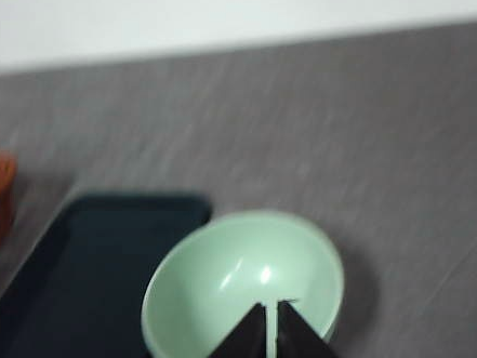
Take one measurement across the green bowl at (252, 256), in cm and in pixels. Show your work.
Physical size ≈ 13.6 cm
Edges: (146, 293), (342, 296)
Size in the image = √((342 − 146)² + (296 − 293)²) = 196 px
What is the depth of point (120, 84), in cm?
69.8
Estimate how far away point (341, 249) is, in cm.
40.4
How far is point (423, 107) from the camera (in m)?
0.512
